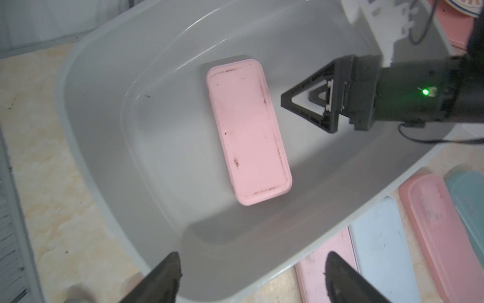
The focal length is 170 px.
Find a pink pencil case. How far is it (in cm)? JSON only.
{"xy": [258, 165], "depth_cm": 25.2}
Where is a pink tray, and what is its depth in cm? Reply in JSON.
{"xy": [310, 268], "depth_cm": 24.2}
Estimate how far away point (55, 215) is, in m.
0.25
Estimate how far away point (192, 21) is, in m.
0.25
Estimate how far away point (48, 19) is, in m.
0.23
